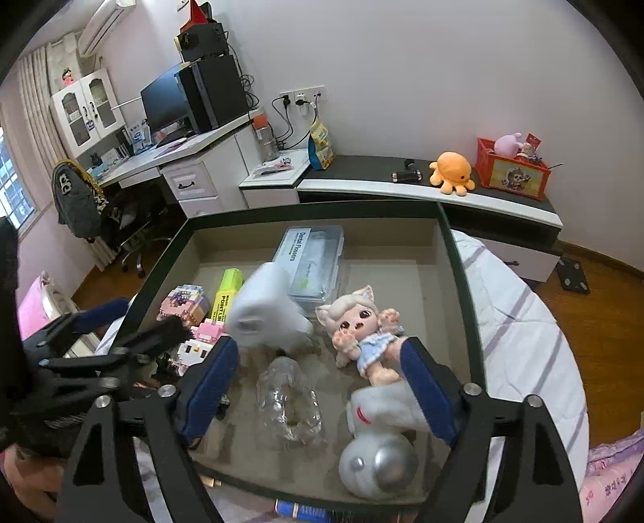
[request] Give me the depth of the doll at (362, 330). Answer in inches.
[reply] 6.0 inches.
[request] Give the depth of the white shell at (266, 310) relative to the camera. Answer in inches.
[reply] 6.4 inches.
[request] Give me the range from the camera to point (475, 128). Answer in inches.
[reply] 32.2 inches.
[request] Check if point (247, 146) is closer to camera than point (374, 445). Reply YES or NO.
[reply] NO.
[request] How far away from the viewer does point (411, 132) sit? Answer in inches.
[reply] 38.3 inches.
